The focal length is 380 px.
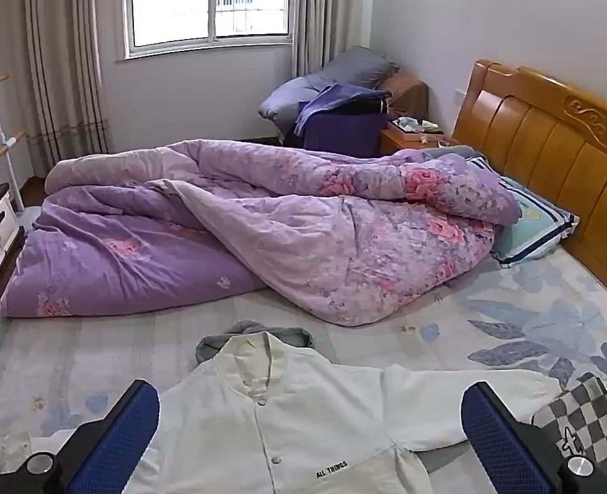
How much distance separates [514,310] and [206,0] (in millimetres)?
3176

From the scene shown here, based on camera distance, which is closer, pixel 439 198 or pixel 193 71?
pixel 439 198

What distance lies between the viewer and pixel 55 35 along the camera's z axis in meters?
2.210

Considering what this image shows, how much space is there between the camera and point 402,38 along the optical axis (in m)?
2.590

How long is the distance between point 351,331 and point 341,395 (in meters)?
0.228

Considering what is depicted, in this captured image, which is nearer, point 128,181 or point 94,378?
point 94,378

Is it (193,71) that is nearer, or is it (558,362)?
(558,362)

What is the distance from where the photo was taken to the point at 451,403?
2.538ft

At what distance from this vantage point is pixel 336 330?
96.9 cm

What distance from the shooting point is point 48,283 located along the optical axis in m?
0.919

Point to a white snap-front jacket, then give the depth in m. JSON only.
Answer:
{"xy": [286, 475], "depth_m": 0.626}

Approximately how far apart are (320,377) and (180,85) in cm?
292.7

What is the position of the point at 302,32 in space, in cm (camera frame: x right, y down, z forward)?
(-1.5, -180.9, 287.0)

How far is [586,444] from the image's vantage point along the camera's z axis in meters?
0.572

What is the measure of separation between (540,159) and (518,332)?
0.876 metres

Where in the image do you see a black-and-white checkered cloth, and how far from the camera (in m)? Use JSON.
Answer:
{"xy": [588, 425], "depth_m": 0.601}

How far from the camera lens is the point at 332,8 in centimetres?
281.6

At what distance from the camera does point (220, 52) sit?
2917mm

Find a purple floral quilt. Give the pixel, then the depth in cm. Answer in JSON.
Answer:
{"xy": [260, 226], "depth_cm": 105.5}

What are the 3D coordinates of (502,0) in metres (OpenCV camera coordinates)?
(1.037, -1.336, 1.523)
